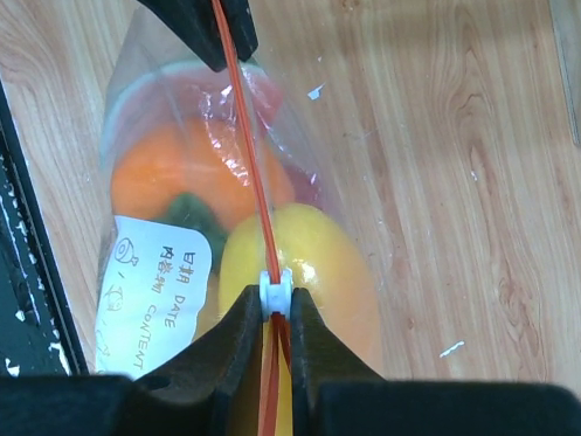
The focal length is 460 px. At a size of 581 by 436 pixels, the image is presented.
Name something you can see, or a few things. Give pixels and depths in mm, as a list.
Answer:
- small white slider (271, 296): 130 mm

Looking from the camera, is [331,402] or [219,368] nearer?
[331,402]

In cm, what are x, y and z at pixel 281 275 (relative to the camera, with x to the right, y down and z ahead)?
(-0.3, 1.7, 13.6)

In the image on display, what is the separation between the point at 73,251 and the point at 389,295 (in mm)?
255

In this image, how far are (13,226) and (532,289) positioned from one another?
0.439 metres

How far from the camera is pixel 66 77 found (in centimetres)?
33.8

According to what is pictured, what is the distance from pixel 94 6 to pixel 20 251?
7.41 inches

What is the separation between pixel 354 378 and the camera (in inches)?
2.97

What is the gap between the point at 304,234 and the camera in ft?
0.524

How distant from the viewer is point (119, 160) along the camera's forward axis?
193mm

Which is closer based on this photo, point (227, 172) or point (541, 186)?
point (227, 172)

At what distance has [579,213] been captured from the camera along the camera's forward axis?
42.5cm

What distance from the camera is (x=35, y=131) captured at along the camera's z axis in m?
0.333

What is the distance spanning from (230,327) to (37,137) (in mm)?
297

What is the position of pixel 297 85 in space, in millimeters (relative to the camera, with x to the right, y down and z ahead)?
(6, -106, 372)

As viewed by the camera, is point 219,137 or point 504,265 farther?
point 504,265

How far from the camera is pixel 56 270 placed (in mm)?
336

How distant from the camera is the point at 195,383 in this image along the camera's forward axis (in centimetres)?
7.3
